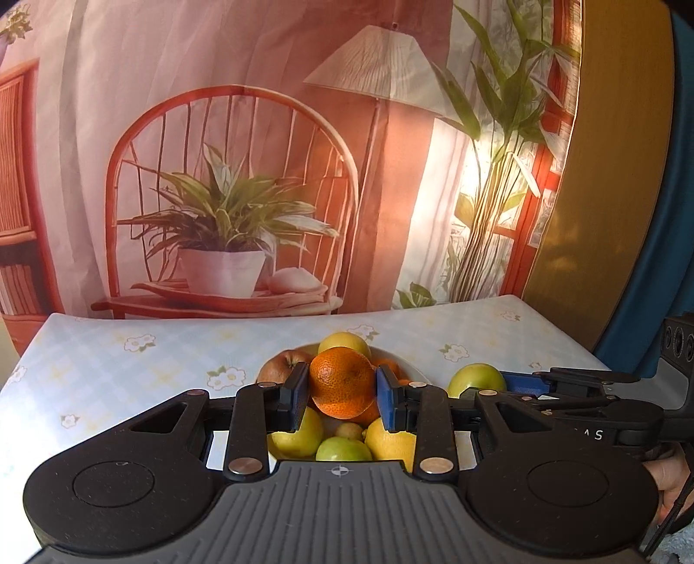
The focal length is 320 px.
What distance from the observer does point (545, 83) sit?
0.467m

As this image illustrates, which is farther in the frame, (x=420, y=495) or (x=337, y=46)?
(x=337, y=46)

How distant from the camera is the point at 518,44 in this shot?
414 millimetres

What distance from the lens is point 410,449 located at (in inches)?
9.02

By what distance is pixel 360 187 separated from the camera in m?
0.492

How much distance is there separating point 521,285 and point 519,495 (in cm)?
79.5

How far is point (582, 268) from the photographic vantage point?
0.658 m

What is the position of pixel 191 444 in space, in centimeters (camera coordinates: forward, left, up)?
(6.8, 3.7, -3.7)

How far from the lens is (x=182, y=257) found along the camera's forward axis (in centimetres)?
46.7

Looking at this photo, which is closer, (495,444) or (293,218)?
(495,444)

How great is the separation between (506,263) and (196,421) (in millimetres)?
731

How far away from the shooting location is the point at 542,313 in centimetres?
74.1

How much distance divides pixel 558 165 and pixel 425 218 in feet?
1.226

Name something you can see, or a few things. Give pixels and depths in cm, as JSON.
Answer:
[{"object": "table", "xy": [130, 369], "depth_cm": 31.4}, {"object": "printed backdrop", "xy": [217, 173], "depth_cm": 41.7}, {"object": "green apple", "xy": [477, 378], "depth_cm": 21.1}, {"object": "fruit bowl", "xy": [410, 369], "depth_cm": 35.8}]

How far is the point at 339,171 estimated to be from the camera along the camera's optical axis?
1.538 ft

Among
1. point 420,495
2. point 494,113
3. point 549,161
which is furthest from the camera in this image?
point 549,161

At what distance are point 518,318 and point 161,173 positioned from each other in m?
0.651

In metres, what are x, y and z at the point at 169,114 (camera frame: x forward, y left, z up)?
(0.350, 0.233, 0.244)
